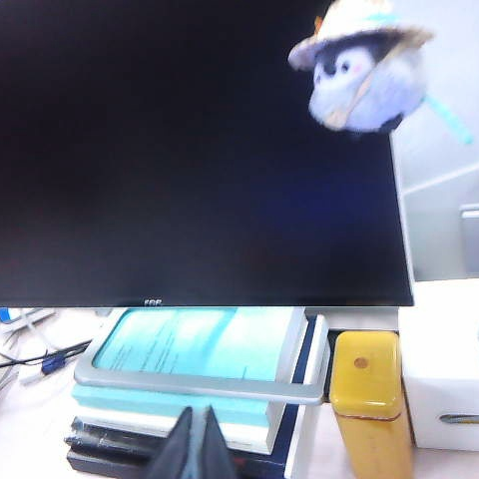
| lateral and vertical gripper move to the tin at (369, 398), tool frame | 12 cm to the right / 24 cm down |
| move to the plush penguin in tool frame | 7 cm to the right / 3 cm up / 17 cm forward |
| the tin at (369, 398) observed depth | 39 cm |
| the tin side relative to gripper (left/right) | right |
